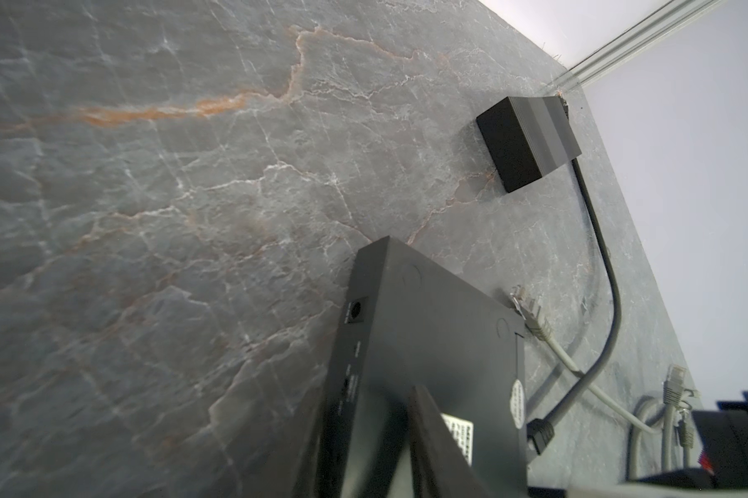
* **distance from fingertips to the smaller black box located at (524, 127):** 22.7 centimeters
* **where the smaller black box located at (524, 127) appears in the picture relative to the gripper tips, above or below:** above
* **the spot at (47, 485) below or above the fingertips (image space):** below
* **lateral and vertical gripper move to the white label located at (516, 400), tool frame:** right 6.9 centimeters, down 2.6 centimeters
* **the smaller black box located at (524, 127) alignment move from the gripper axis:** right 13.0 centimeters, up 6.6 centimeters
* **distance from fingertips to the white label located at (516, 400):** 7.7 centimeters
